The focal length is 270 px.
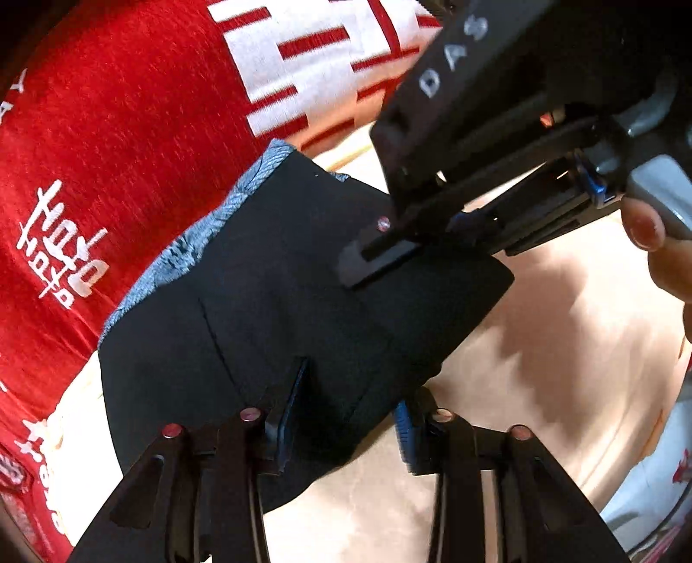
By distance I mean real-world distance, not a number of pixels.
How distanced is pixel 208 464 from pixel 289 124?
0.28m

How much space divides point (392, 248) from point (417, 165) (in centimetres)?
4.7

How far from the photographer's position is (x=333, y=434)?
0.11m

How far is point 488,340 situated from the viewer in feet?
0.54

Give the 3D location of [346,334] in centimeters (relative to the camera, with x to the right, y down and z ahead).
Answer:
(0.1, 1.8, 12.1)

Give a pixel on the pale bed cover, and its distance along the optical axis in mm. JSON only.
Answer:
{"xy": [541, 346], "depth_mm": 154}

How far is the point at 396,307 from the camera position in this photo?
11.6 centimetres

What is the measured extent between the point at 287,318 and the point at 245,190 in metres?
0.10

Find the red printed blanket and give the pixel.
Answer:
(108, 152)

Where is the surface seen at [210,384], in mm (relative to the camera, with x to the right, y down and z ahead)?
(-75, 49, 130)

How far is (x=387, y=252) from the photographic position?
0.11 m

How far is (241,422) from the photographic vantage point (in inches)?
2.77

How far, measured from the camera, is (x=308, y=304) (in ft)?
0.44

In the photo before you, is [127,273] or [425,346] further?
[127,273]

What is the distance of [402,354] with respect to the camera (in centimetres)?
11.0

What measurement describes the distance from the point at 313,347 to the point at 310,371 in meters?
0.01

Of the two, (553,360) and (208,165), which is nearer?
(553,360)

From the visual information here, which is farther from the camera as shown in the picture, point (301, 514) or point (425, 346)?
point (301, 514)

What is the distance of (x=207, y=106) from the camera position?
16.7 cm
